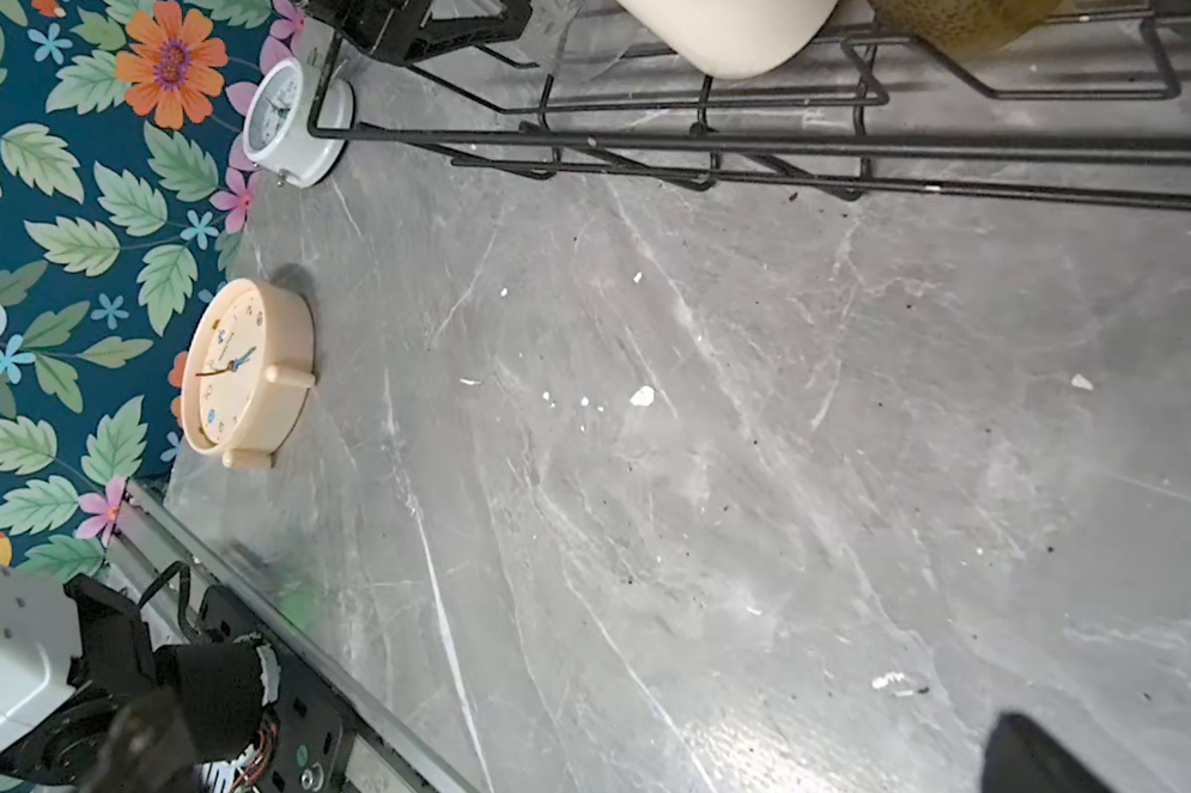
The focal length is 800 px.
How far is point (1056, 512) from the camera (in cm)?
25.6
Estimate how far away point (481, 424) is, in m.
0.444
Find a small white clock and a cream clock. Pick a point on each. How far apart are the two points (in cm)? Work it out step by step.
Small white clock: pixel (285, 153), depth: about 60.2 cm
Cream clock: pixel (245, 388), depth: about 58.0 cm
Gap across the image: about 16.4 cm
Depth gap = 60.2 - 58.0 = 2.2 cm
Distance = sqrt(gap across the image^2 + depth gap^2) = sqrt(16.4^2 + 2.2^2) = 16.5 cm
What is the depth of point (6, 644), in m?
0.354
